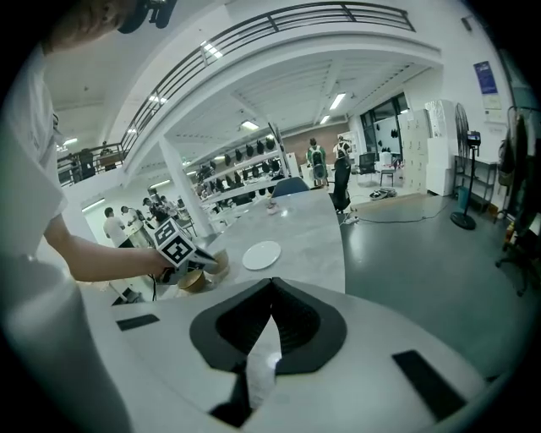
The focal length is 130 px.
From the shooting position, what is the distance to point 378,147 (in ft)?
12.194

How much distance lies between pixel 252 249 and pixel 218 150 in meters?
2.156

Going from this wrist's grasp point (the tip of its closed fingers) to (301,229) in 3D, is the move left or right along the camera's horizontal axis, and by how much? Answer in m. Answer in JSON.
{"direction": "right", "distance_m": 0.142}

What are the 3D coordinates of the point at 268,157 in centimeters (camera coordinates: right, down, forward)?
(-4.0, -88.8, 183.6)

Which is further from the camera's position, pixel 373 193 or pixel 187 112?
pixel 373 193

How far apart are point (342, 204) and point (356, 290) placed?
53.71 inches

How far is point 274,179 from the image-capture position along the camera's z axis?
7.024ft

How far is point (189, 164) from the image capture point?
215.8cm

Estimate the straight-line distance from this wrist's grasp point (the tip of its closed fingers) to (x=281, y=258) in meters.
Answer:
0.344

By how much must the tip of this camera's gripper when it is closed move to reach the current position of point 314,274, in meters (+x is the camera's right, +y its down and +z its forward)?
(0.129, 0.109, 0.222)

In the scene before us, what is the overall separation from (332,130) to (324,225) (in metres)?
6.233

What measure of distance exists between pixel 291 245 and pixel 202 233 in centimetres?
281.0

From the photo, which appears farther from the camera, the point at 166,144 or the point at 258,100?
the point at 258,100

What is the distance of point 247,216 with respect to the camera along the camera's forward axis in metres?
0.964

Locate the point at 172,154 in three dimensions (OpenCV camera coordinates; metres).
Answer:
(-1.963, -1.241, 2.040)

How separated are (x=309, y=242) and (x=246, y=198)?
2.716 m

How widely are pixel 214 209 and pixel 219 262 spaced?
334.0 cm

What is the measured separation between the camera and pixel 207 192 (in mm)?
2793

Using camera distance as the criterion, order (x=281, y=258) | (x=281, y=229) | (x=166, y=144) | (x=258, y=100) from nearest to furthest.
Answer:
(x=281, y=258), (x=281, y=229), (x=166, y=144), (x=258, y=100)

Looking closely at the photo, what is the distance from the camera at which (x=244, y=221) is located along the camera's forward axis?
0.866 m

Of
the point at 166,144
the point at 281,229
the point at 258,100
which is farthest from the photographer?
the point at 258,100

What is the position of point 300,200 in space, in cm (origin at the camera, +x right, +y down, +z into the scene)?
(20.9, -10.9, 88.8)

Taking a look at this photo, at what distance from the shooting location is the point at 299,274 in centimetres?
34.7

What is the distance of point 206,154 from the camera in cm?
200.5

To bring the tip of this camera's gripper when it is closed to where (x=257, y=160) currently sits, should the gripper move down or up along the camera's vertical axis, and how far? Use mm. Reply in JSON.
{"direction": "up", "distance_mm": 930}

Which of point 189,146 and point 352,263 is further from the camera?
point 189,146

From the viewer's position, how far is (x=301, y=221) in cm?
62.7
